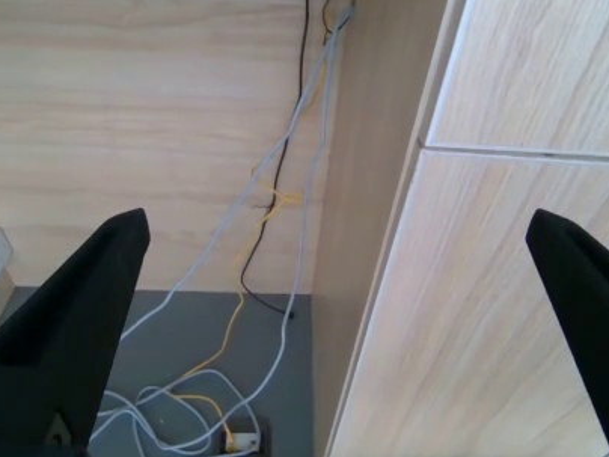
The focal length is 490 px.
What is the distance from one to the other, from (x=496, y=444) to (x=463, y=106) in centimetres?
54.8

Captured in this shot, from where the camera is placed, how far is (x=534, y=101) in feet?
1.079

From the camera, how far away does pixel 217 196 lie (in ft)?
3.305

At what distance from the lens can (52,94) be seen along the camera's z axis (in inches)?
34.13

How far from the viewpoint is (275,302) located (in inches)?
46.42

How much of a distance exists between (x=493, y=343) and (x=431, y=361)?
0.222 ft

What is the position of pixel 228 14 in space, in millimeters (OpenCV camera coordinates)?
(-112, -312, 769)

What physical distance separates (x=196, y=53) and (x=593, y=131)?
2.046 feet

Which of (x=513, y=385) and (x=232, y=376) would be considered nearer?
(x=513, y=385)

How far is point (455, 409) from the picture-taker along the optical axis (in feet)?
2.061

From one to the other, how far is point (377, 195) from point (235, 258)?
0.699m

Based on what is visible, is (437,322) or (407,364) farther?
(407,364)

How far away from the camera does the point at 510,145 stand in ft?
1.154

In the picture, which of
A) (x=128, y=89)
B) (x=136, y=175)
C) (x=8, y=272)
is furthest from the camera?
(x=8, y=272)

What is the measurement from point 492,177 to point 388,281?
5.30 inches

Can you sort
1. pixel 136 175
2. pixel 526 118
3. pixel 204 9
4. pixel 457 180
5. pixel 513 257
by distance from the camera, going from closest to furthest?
pixel 526 118 → pixel 457 180 → pixel 513 257 → pixel 204 9 → pixel 136 175

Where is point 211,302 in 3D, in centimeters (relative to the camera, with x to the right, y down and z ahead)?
(-21.3, 17.6, 117.9)

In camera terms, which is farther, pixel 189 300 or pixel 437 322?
pixel 189 300

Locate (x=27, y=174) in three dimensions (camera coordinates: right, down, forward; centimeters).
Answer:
(-52.5, -10.1, 98.2)

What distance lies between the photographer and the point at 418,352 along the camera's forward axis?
539mm

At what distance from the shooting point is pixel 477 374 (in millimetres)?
569

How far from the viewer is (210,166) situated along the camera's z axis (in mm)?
960

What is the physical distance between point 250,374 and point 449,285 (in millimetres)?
707
